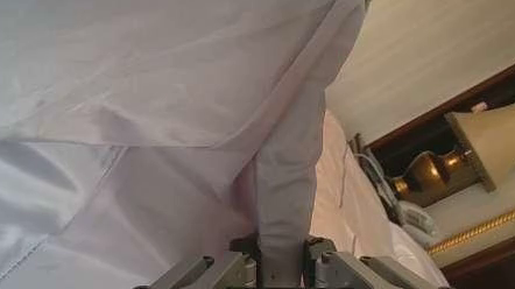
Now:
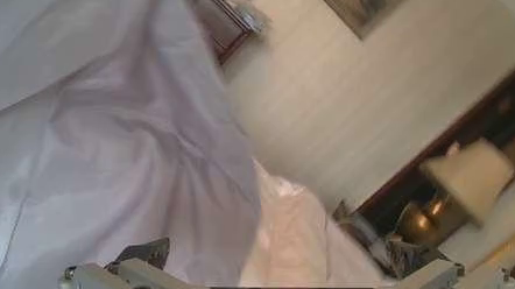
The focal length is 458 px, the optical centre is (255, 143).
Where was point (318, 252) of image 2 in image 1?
[334, 181]
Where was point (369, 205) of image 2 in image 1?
[381, 144]
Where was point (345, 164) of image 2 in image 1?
[366, 98]
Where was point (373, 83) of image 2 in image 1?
[416, 19]
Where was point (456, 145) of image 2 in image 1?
[484, 102]
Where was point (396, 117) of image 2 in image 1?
[431, 60]
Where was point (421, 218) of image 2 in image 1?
[432, 168]
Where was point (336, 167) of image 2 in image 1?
[356, 99]
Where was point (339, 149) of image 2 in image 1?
[364, 82]
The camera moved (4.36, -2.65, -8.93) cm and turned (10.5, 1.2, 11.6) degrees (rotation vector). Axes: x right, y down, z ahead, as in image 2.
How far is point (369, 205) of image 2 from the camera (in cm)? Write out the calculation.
Same point in image 1: (381, 144)
Lens distortion: small
With the camera's turn undone = (381, 144) rotated by (-10.5, -1.2, -11.6) degrees = (378, 203)
Parallax in x = 378 - 369 = 9 px, too small to triangulate
Depth ≈ 363.6 cm
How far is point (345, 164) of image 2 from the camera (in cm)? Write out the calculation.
Same point in image 1: (366, 98)
Lens distortion: small
With the camera's turn undone = (366, 98) rotated by (-10.5, -1.2, -11.6) degrees = (353, 161)
Parallax in x = 353 - 345 = 8 px, too small to triangulate
Depth ≈ 370.1 cm
